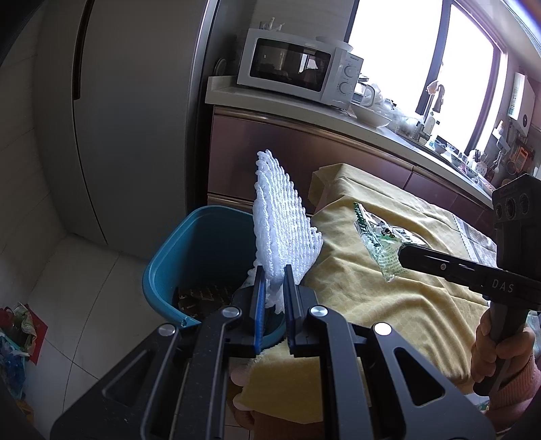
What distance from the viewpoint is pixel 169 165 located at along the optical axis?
0.567 m

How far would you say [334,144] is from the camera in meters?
0.604

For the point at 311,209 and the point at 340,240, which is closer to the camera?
the point at 340,240

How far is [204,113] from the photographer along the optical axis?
0.576 meters

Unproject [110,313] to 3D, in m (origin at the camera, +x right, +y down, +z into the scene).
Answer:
(-0.735, 0.426, 0.660)

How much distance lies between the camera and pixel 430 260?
127 mm

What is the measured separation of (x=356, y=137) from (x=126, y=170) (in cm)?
77.1

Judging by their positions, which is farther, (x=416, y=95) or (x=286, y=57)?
(x=416, y=95)

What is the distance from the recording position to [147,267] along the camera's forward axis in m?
0.224

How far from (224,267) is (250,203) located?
41.6 centimetres

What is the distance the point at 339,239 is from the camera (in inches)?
10.25

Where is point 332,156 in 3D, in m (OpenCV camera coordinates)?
(0.192, -0.204, 0.631)

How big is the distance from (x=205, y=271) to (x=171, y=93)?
0.457 metres

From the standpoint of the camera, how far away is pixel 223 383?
0.048 metres

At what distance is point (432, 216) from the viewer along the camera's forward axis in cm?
39.6

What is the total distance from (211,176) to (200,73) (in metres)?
0.358

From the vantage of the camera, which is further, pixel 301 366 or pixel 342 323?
pixel 301 366

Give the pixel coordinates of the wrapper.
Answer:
(382, 244)
